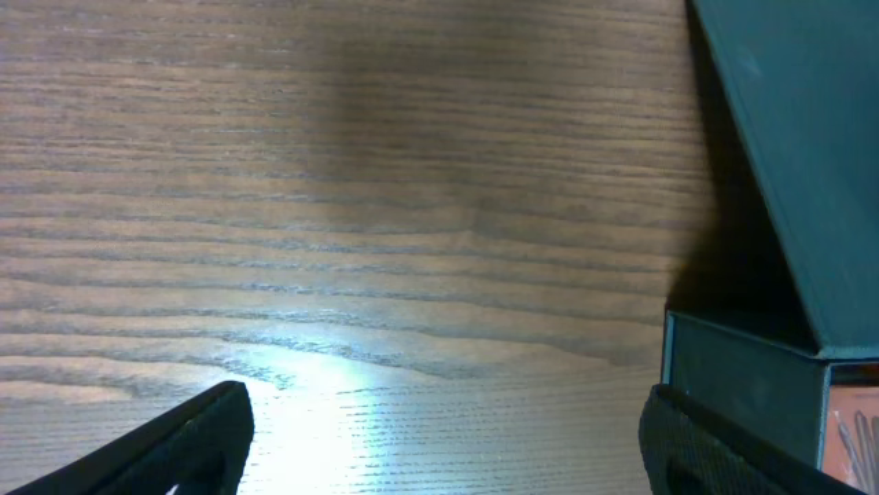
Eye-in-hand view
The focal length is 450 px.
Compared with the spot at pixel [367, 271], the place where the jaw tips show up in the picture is lower.
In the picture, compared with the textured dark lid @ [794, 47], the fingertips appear lower.
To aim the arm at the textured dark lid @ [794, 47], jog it 161 mm to the right and 66 mm up.
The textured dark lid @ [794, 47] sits 201 mm from the camera.
